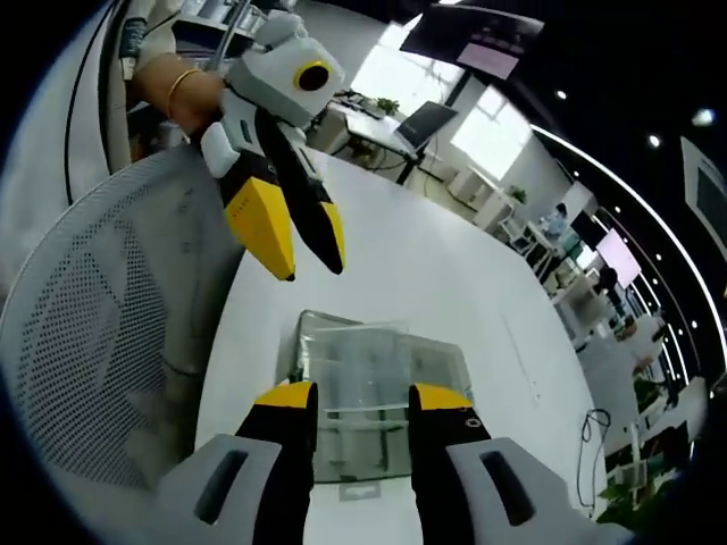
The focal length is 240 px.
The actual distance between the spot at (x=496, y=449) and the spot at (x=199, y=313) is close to 28 centimeters.
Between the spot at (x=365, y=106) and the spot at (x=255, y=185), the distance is 323 centimeters.
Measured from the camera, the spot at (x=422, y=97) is 343 centimeters away.
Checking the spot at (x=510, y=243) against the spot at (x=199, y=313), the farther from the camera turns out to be the spot at (x=510, y=243).
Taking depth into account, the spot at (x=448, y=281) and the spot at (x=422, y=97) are 454 centimeters apart.
